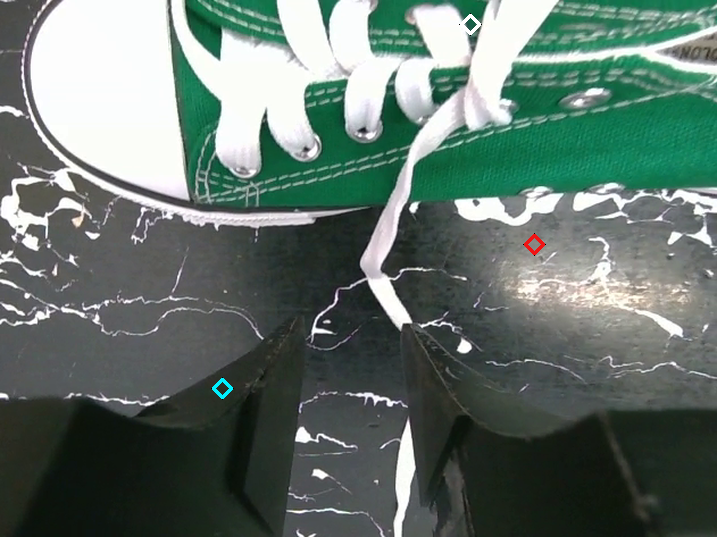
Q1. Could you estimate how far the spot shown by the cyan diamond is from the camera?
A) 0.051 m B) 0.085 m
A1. B

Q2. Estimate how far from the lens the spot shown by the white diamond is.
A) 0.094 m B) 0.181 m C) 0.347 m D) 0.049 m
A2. A

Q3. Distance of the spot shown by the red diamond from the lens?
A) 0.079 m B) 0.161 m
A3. B

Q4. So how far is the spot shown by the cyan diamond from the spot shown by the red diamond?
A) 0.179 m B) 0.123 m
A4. B

